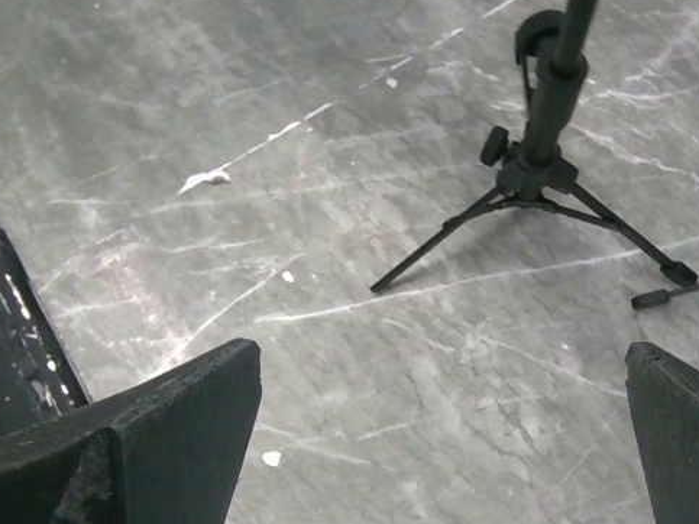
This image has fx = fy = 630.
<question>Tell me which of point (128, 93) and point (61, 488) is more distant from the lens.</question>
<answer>point (128, 93)</answer>
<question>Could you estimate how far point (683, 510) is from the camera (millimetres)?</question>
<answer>100 millimetres</answer>
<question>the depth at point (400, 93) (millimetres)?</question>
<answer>412 millimetres</answer>
